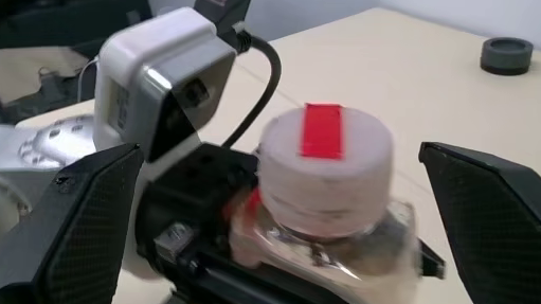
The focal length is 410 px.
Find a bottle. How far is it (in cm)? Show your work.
Location: (323, 221)
Edges: (317, 283), (376, 118)
Size in pixels = √((376 − 317)² + (283 − 118)²) = 175 px
Physical size ≈ 5.0 cm
Depth = focal length × physical size ÷ size in pixels = 410 × 5.0 ÷ 175 = 11.7 cm
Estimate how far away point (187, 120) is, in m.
0.150
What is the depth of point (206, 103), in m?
0.154
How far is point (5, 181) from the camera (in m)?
0.179
